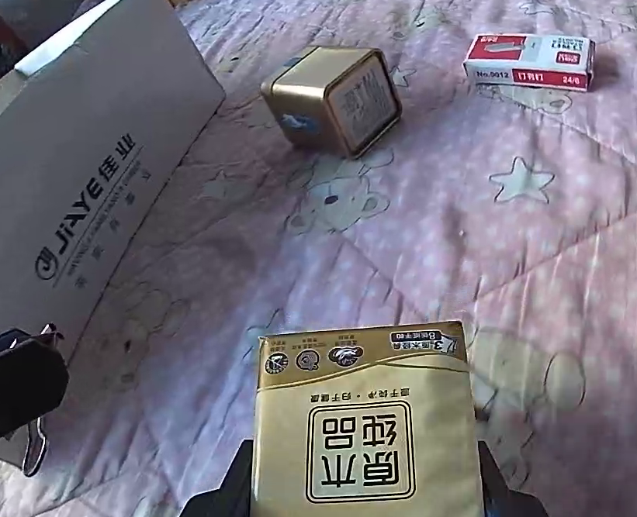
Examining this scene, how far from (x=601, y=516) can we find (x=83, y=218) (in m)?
0.285

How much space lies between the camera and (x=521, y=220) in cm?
18.2

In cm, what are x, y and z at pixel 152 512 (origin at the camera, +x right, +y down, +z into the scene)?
(-7.1, 10.1, 16.7)

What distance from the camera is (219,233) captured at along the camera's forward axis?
0.836ft

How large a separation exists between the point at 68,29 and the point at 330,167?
0.286 m

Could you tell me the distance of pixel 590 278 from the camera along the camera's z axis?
0.153 m

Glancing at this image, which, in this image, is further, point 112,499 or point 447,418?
point 112,499

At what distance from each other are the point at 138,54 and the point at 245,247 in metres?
0.165

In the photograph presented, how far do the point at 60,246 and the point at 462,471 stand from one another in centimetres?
24.1

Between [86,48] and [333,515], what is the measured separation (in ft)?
0.934

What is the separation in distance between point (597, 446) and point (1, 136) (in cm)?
29.2

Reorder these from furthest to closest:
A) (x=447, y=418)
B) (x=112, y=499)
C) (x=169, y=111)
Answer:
(x=169, y=111)
(x=112, y=499)
(x=447, y=418)

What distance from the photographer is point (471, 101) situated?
0.242 metres

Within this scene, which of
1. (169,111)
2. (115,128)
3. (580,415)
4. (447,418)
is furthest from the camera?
(169,111)

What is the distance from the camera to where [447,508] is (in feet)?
0.269

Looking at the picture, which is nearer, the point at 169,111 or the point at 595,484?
the point at 595,484

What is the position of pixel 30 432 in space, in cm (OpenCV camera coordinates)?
(-16.5, 9.0, 22.1)

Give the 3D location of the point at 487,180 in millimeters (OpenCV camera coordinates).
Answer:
(74, -36, 203)

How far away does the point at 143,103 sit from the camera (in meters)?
0.293

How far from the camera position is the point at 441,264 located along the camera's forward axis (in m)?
0.185

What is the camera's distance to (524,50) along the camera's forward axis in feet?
0.755

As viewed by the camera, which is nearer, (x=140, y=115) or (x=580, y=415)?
(x=580, y=415)

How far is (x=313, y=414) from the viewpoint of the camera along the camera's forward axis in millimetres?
103
